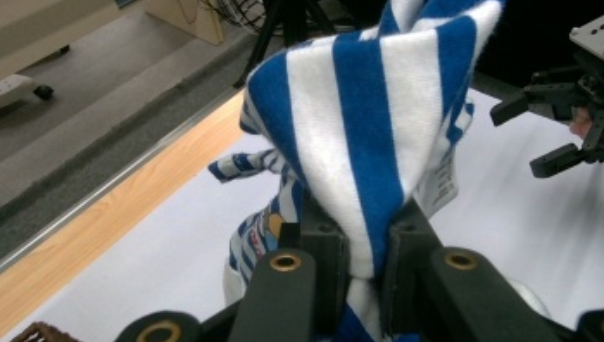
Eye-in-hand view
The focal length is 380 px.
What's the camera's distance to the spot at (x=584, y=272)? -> around 0.41 metres
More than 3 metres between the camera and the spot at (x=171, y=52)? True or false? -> false
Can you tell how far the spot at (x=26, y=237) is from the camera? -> around 1.23 metres
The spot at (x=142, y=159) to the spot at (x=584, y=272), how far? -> around 1.33 metres
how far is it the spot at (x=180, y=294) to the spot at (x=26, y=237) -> around 1.10 metres
